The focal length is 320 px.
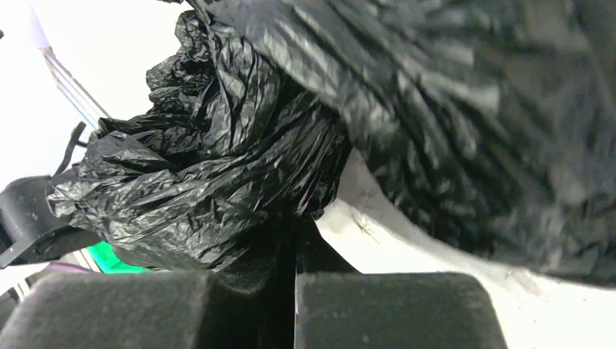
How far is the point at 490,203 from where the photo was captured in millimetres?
95

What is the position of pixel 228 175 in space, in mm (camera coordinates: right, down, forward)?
(-29, 0, 113)

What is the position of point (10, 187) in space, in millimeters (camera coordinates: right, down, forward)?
(-307, 12, 320)

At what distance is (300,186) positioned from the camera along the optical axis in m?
0.122

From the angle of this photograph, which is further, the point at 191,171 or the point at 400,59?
the point at 191,171

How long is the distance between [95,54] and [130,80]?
0.076 meters

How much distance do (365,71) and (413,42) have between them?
0.049 feet

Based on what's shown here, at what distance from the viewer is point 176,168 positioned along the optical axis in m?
0.126

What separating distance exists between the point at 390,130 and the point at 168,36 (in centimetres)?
17.1

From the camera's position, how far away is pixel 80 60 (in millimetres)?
369

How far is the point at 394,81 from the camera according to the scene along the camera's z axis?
92mm

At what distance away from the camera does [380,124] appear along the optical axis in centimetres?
9.7

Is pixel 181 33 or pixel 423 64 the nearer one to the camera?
pixel 423 64

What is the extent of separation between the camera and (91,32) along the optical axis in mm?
296

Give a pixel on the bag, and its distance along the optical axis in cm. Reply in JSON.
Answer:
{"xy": [211, 160], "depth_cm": 11.8}

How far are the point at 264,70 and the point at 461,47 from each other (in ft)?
0.207

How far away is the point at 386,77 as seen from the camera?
9.2cm

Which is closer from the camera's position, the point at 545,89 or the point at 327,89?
the point at 545,89
